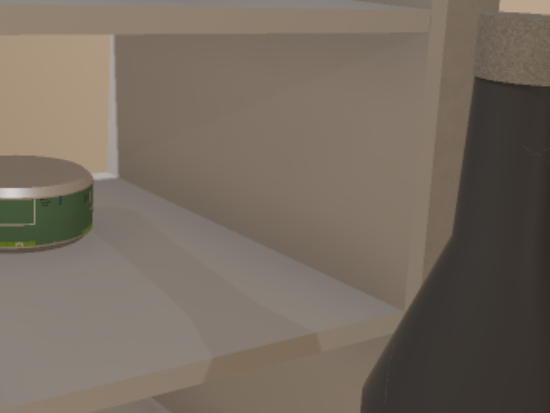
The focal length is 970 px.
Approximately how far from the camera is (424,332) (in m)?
0.273

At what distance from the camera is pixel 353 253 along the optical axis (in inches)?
19.05

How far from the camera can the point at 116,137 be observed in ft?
2.205

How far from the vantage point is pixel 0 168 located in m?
0.534

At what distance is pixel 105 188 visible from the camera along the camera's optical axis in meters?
0.644

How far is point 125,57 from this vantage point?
64.9 centimetres

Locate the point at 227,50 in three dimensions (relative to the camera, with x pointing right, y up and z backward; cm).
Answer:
(-2.8, 9.0, -55.2)

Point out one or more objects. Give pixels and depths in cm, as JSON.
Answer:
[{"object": "can", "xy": [16, 204], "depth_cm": 49.5}]

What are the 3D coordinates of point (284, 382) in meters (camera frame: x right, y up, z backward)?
(0.005, -0.097, -0.544)

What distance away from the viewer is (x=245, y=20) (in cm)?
36.5

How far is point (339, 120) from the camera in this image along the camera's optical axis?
1.577ft
